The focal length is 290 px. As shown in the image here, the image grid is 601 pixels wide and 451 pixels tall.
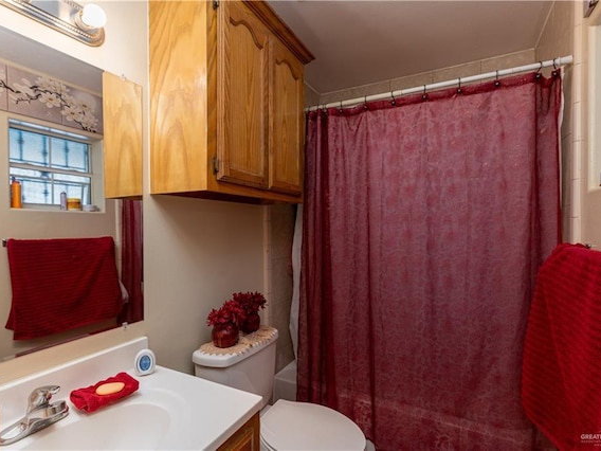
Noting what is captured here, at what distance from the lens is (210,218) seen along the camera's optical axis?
1.43 metres

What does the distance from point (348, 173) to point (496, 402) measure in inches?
52.7

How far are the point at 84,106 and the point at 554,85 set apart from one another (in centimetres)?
182

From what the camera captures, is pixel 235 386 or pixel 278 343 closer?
pixel 235 386

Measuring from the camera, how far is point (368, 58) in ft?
6.16

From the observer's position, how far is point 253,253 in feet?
5.74

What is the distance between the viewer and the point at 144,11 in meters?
1.12

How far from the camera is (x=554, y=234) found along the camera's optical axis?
4.14 ft

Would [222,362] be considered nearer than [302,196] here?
Yes

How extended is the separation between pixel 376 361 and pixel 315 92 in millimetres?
1967

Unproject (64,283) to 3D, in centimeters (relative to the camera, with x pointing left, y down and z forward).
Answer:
(71, 17, 89)

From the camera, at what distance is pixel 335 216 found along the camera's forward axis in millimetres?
1689

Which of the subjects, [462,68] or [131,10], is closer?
[131,10]

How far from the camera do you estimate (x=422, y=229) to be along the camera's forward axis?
1500 millimetres

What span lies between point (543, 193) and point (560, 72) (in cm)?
51

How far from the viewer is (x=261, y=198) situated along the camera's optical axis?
4.57ft

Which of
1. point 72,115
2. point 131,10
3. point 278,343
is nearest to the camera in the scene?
point 72,115

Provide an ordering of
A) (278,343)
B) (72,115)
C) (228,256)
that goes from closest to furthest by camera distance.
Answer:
1. (72,115)
2. (228,256)
3. (278,343)

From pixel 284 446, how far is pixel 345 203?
1.16 metres

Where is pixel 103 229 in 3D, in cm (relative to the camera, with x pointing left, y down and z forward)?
(66, 1, 99)

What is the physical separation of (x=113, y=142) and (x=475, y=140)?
1.53 meters

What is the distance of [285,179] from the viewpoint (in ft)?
4.74

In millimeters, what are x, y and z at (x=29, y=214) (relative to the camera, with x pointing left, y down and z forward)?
(739, -30, 806)
